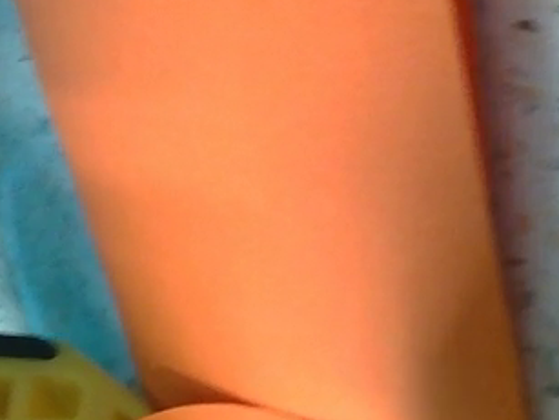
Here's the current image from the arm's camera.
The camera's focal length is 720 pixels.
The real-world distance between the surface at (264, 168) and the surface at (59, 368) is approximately 84 millimeters.
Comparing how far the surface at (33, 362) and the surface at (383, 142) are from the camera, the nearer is the surface at (383, 142).
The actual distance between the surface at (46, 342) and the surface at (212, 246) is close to 66 millimeters.
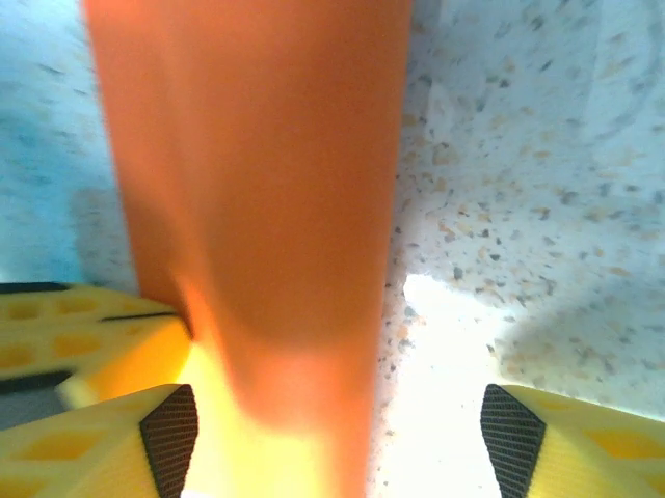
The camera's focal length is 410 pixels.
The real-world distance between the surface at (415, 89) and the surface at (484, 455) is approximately 97 millimeters.
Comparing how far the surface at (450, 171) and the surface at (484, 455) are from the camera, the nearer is the surface at (450, 171).
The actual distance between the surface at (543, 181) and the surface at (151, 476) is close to 92 millimeters.
